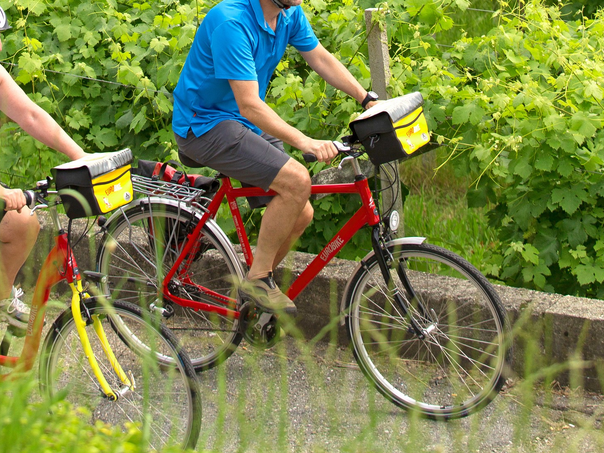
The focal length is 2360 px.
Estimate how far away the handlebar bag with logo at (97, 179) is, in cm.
815.6
